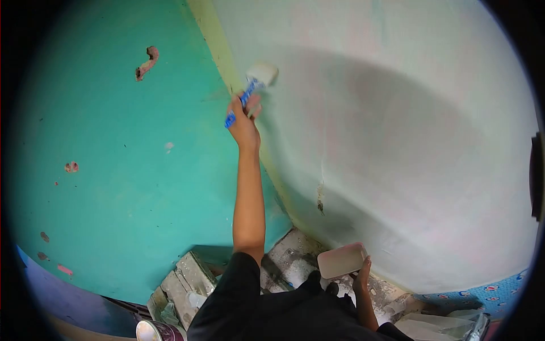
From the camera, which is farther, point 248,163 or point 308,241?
point 308,241

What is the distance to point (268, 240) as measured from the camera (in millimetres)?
1389

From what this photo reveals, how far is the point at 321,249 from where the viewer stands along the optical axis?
4.833 ft

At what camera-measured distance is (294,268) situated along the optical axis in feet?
4.71

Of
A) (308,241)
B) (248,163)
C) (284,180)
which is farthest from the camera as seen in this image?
(308,241)

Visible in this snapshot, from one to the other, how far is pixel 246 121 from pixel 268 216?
919mm

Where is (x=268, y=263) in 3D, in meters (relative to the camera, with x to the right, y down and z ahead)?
(-0.075, 0.834, 1.546)

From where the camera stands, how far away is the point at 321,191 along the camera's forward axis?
2.329 ft

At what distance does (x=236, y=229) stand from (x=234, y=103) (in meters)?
0.29

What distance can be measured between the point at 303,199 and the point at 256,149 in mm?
593

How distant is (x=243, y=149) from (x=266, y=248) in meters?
1.29

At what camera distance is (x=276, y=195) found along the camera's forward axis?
1.13 m

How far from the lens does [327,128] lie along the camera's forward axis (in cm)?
42.0

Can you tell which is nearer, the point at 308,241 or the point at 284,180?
the point at 284,180

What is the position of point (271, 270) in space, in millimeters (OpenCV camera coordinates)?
(-50, 876, 1480)

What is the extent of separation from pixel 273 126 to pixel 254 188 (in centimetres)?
27.3

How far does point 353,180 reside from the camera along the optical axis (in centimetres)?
50.8

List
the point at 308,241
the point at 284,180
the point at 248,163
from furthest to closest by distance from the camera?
the point at 308,241 > the point at 284,180 > the point at 248,163

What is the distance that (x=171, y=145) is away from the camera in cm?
54.1

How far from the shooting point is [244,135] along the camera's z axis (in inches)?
14.82

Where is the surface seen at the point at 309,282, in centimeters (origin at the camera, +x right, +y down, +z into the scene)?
(26.1, 84.0, 120.1)

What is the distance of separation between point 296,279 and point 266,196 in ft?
2.85

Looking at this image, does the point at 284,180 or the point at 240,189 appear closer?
the point at 240,189
